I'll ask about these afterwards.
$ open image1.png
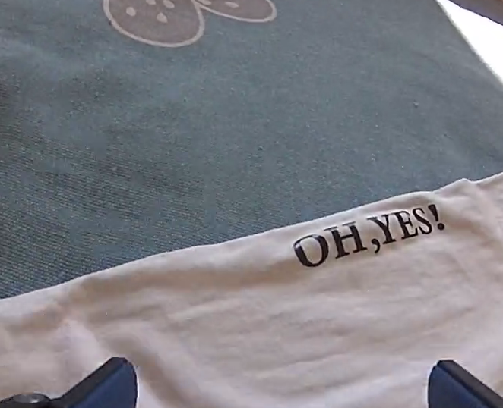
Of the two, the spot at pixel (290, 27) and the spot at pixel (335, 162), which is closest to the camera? Between the spot at pixel (290, 27) and the spot at pixel (335, 162), the lens is nearest to the spot at pixel (335, 162).
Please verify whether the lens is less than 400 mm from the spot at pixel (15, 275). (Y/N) Y
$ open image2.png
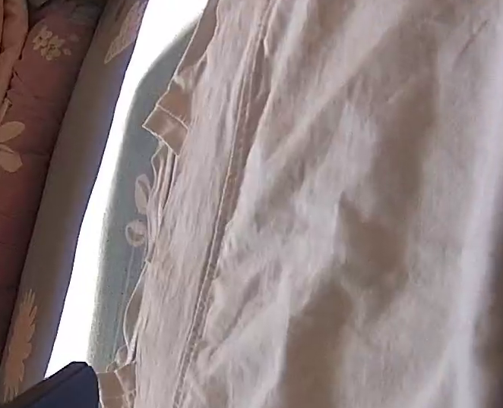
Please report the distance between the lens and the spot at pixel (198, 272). The z-distance from the camera to the spot at pixel (198, 272) is 264 mm.
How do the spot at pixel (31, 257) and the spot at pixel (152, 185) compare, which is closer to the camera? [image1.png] From the camera's viewpoint, the closer of the spot at pixel (31, 257) and the spot at pixel (152, 185) is the spot at pixel (31, 257).
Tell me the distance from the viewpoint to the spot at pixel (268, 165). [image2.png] The spot at pixel (268, 165) appears at a camera distance of 231 mm.
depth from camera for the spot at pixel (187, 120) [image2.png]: The distance from the camera to the spot at pixel (187, 120) comes out to 334 mm.
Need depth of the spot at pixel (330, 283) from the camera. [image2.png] The distance between the lens and the spot at pixel (330, 283) is 177 mm.
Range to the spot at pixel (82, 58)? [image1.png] The camera is separated from the spot at pixel (82, 58) by 275 mm.
